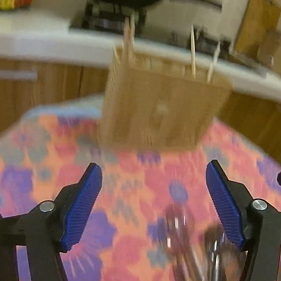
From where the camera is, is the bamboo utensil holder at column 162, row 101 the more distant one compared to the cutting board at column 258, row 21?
No.
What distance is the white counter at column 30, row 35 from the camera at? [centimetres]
34.0
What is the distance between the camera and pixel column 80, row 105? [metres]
0.383
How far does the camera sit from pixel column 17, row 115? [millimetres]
457
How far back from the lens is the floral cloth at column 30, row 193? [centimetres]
21.8
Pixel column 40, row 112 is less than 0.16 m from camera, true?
No.
